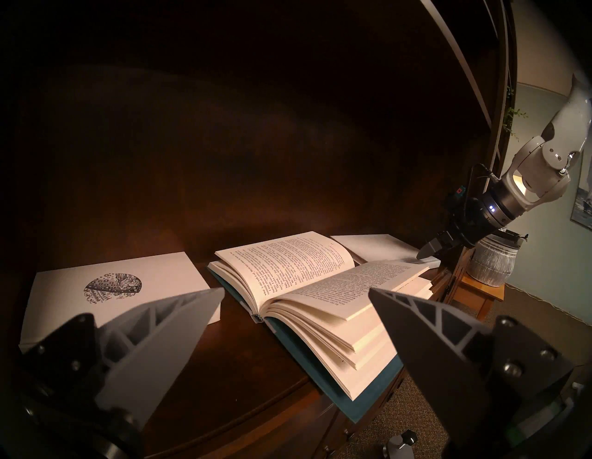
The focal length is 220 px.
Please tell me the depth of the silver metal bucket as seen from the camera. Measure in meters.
1.161
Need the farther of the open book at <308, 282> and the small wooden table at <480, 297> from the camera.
small wooden table
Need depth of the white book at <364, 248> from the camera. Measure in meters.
0.569
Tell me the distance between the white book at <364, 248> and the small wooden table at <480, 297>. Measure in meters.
1.167
